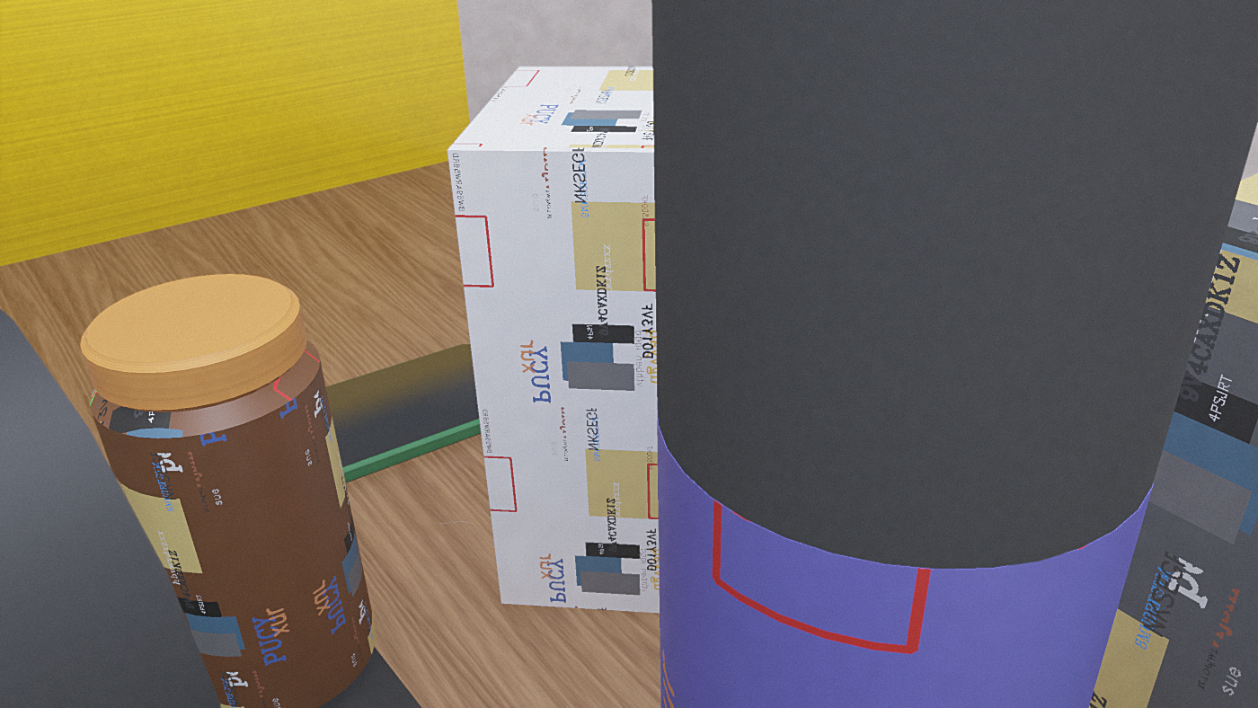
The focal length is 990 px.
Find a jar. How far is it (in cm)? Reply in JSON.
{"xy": [236, 482], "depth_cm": 26.5}
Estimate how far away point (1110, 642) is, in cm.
28.9
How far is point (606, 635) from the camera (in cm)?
34.6
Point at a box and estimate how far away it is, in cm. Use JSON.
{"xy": [565, 331], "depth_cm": 30.1}
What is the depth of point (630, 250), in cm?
28.6
